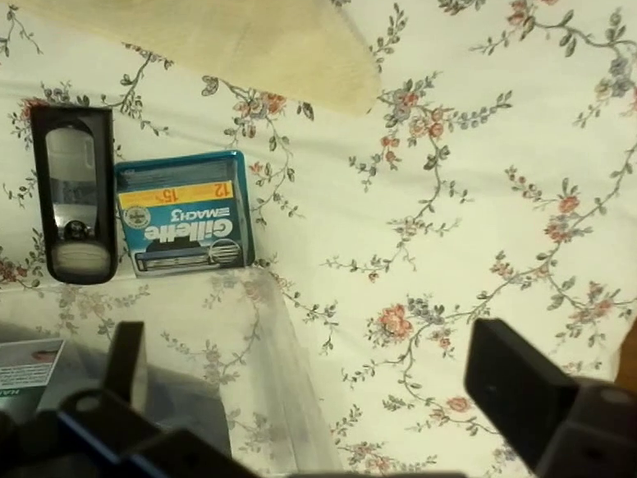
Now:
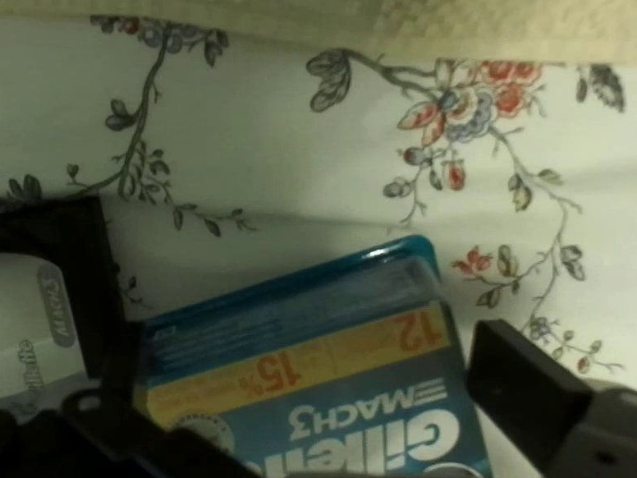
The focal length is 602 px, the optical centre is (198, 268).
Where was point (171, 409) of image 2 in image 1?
[128, 202]
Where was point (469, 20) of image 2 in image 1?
[260, 78]
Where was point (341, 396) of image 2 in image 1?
[191, 208]
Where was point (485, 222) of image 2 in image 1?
[259, 152]
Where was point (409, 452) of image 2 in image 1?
[213, 233]
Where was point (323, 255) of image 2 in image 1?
[197, 151]
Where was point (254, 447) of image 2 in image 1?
[157, 221]
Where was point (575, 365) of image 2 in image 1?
[286, 213]
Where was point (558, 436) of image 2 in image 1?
on the gripper
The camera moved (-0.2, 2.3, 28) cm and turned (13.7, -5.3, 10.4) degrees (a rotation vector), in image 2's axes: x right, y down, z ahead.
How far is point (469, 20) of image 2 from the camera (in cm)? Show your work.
In image 1: (260, 78)
Lens distortion: small
Corrected for the turn = (260, 78) rotated by (-13.7, 5.3, -10.4) degrees = (291, 213)
Shift in y = 213 − 20 = 193 px
Pixels from centre = 213 − 268 = -55 px
Depth = (focal length × move down − pixels from centre × move ahead) ÷ shift = (602 × 2.3 − (-55) × 28) ÷ 193 = (1384.6 − (-1540)) ÷ 193 = 2924.6 ÷ 193 = 15.2 cm
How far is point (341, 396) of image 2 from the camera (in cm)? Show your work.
In image 1: (191, 208)
Lens distortion: small
Corrected for the turn = (191, 208) rotated by (-13.7, 5.3, -10.4) degrees = (249, 349)
Shift in x = 249 − 341 = -92 px
Pixels from centre = 249 − 198 = 51 px
Depth = (focal length × move right − pixels from centre × move ahead) ÷ shift = (602 × (-0.2) − 51 × 28) ÷ (-92) = (-120.4 − 1428) ÷ (-92) = -1548.4 ÷ (-92) = 16.8 cm
